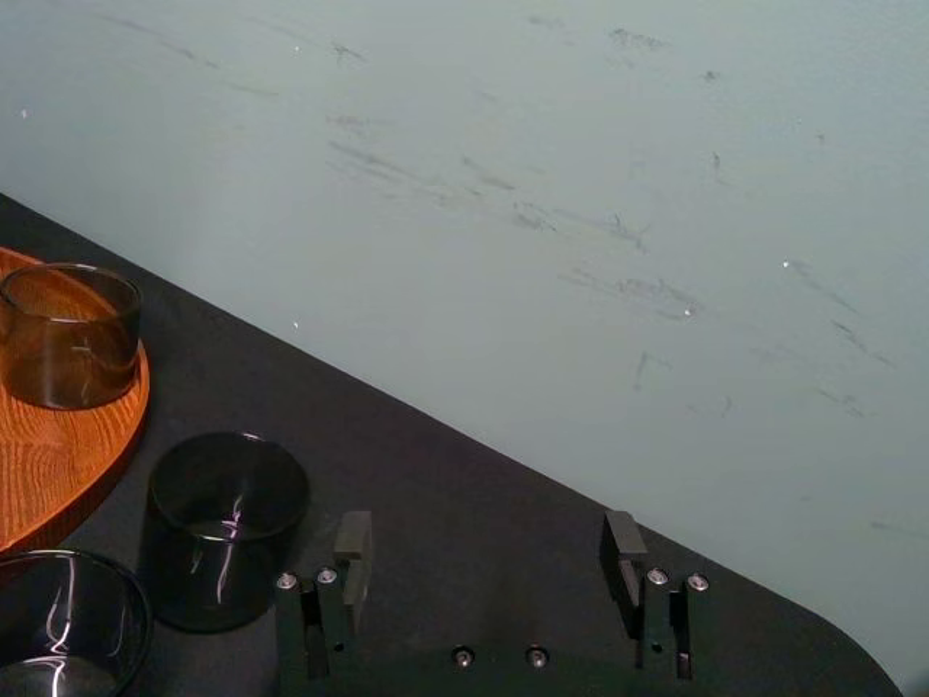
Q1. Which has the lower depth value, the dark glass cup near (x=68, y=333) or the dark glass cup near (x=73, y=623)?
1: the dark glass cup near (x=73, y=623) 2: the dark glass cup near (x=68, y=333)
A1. 1

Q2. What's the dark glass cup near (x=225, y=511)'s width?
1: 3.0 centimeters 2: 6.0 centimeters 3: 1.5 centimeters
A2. 2

